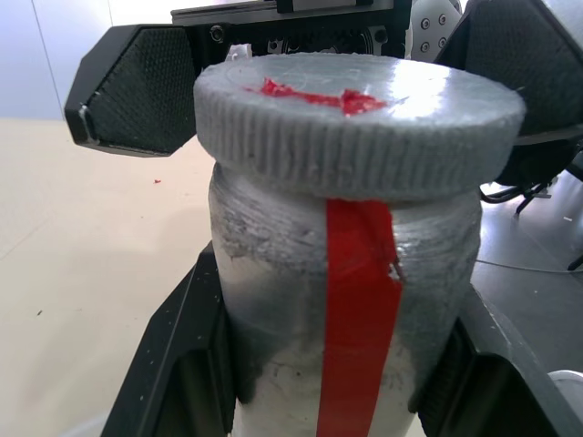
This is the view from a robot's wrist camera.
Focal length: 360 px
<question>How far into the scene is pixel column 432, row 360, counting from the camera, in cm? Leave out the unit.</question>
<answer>6.2</answer>
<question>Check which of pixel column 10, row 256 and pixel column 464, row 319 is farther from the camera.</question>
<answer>pixel column 10, row 256</answer>
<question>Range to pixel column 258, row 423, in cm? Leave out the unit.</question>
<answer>7.1</answer>
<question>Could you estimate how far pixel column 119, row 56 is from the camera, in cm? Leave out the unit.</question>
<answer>6.4</answer>
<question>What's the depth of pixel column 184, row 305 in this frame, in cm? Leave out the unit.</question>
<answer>6.4</answer>
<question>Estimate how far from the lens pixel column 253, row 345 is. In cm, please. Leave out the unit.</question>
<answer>6.1</answer>
